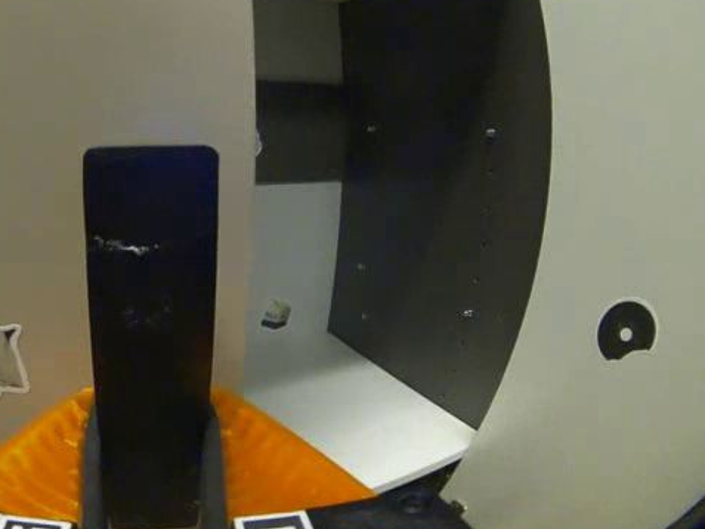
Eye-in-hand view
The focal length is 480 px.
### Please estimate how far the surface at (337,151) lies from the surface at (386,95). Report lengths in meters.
0.101m

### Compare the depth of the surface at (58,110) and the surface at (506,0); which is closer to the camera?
the surface at (58,110)

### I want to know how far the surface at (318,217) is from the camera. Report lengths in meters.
0.523m

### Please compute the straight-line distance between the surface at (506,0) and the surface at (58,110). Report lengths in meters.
0.328m

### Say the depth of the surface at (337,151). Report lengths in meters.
0.510m

